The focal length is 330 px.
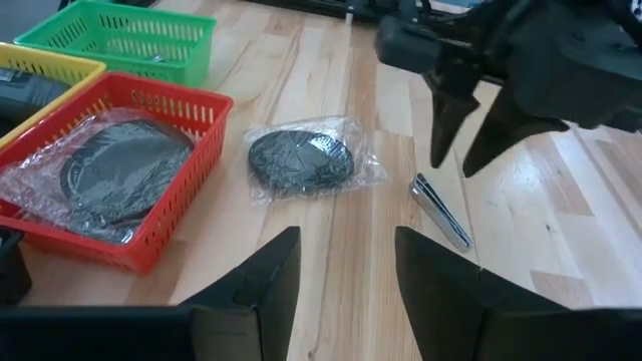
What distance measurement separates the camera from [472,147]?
0.868 feet

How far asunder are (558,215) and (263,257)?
1.090ft

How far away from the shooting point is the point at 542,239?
0.937 ft

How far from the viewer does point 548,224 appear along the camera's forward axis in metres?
0.30

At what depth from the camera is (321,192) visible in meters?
0.29

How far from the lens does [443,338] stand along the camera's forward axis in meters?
0.07

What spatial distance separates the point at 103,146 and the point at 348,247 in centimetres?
20.2

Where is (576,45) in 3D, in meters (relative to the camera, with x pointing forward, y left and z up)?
(0.155, -0.122, 0.067)

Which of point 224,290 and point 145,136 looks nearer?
point 224,290

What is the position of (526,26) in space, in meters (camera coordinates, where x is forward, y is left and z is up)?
(0.184, -0.116, 0.090)

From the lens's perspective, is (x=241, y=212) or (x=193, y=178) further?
(x=241, y=212)

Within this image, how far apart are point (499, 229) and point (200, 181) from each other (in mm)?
261

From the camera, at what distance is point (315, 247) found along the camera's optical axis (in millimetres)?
251

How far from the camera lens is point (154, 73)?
298 millimetres

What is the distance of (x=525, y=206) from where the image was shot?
31.1 centimetres

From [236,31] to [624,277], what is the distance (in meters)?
0.53

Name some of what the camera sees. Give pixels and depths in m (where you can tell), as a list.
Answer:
- red bin (111, 170): 0.233 m
- clear crinkly wrapper (302, 161)

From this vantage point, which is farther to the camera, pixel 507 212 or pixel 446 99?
pixel 507 212
